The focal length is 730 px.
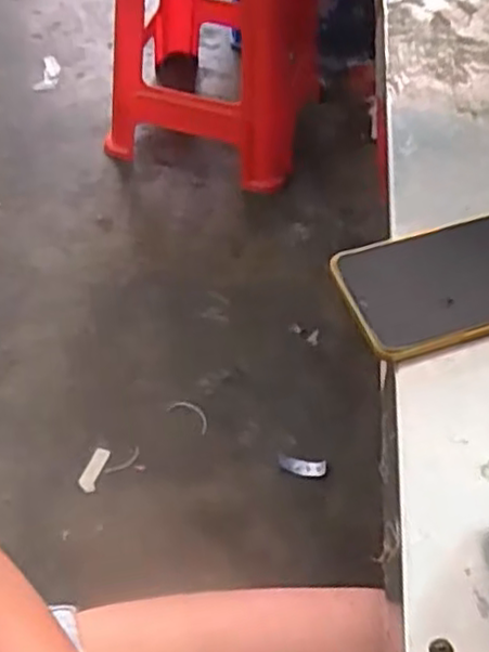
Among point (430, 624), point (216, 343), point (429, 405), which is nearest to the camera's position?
point (430, 624)

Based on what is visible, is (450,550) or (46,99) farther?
(46,99)

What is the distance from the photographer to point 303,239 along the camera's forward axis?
1408 mm

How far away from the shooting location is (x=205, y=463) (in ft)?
3.795

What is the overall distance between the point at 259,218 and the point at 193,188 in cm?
16.6

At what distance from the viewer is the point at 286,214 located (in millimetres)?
1469

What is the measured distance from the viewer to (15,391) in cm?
120.1

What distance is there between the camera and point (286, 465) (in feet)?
3.756

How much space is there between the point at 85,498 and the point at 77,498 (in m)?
0.011

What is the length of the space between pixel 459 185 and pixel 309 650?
0.303 meters

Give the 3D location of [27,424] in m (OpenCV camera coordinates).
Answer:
(-0.349, 0.156, 1.180)

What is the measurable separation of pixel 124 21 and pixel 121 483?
2.727 feet

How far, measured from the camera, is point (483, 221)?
460mm

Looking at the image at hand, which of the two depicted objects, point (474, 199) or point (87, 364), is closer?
point (474, 199)

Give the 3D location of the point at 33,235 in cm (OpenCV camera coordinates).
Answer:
(-40.6, -17.4, 137.9)

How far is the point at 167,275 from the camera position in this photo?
1.342 metres

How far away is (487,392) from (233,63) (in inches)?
59.71

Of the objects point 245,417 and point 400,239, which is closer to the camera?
point 400,239

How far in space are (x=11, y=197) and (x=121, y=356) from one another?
0.457m

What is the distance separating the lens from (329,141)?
5.652 ft

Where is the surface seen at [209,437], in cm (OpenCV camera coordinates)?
(-5.6, 17.3, 117.6)

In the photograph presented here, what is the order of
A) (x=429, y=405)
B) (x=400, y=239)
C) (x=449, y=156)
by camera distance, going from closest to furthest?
(x=429, y=405)
(x=400, y=239)
(x=449, y=156)

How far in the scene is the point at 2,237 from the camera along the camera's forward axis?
1357 mm
